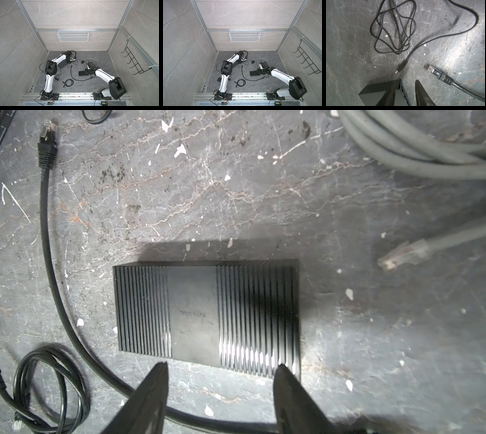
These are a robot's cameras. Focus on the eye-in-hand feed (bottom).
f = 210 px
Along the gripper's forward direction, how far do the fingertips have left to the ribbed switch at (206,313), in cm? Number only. 4.7
